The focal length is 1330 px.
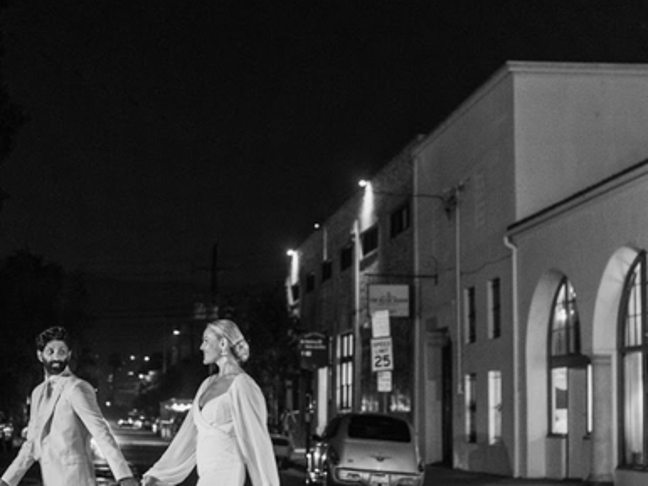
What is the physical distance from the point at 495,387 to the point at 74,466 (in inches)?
963

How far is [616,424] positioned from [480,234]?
8.86 m

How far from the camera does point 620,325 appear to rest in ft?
80.8

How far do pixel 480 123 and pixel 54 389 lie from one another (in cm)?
2571

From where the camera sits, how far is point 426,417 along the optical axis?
3771 centimetres

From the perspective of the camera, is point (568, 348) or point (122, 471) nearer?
point (122, 471)

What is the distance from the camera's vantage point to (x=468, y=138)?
110 feet

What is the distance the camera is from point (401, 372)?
40.8 metres

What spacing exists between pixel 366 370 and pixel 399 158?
8.30 meters

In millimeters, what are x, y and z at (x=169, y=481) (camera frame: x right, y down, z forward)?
(-834, 1292, 7126)

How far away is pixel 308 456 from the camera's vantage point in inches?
994

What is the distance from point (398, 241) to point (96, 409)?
1359 inches

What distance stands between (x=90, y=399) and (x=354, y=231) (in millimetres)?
41929

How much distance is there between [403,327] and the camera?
4028cm

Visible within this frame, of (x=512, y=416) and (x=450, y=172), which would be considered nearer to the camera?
(x=512, y=416)

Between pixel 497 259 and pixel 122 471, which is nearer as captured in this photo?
pixel 122 471

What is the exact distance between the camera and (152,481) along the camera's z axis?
697cm

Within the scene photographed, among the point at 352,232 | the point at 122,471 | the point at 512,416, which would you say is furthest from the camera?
the point at 352,232

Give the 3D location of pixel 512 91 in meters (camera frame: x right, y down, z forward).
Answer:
(4.05, -3.26, 29.63)

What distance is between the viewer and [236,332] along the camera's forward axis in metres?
7.28

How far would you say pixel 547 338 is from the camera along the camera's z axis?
93.5 feet

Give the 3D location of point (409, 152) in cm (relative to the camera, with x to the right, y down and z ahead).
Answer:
(250, -266, 3984)

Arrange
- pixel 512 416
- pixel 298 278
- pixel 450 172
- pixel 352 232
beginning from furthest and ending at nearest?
1. pixel 298 278
2. pixel 352 232
3. pixel 450 172
4. pixel 512 416
